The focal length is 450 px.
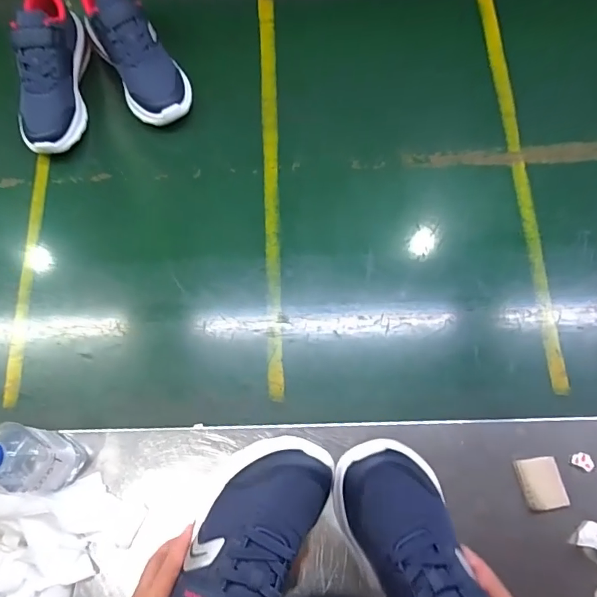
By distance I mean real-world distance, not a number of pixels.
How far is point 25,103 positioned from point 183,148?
22.9 cm

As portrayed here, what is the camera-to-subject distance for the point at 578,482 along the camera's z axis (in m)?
0.52

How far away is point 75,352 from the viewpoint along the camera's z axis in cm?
57.1

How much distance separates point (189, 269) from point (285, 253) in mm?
135

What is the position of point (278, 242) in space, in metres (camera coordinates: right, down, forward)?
(-0.030, -0.074, 0.644)

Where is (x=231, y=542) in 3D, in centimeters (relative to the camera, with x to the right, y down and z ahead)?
(-5.5, 20.3, 35.0)

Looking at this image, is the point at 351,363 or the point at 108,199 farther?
the point at 108,199

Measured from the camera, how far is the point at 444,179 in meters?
0.70

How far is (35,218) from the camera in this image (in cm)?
64.7

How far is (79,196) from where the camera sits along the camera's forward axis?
0.65m

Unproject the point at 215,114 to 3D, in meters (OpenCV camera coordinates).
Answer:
(-0.131, -0.278, 0.728)

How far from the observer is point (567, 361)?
60.3 cm

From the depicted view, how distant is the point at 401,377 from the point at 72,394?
1.398 ft

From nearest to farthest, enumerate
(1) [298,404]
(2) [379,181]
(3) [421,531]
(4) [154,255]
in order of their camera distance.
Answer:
(3) [421,531] → (1) [298,404] → (4) [154,255] → (2) [379,181]

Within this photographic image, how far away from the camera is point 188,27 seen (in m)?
0.77

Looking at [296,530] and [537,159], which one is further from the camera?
[537,159]

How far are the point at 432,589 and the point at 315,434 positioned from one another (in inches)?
8.27

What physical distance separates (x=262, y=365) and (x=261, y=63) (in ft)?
1.61

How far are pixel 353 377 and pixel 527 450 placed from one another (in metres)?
0.21

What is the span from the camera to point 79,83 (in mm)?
724

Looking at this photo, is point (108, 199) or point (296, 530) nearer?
point (296, 530)

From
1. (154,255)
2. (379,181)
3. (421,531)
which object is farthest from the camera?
(379,181)

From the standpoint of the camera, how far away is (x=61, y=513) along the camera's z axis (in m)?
0.45
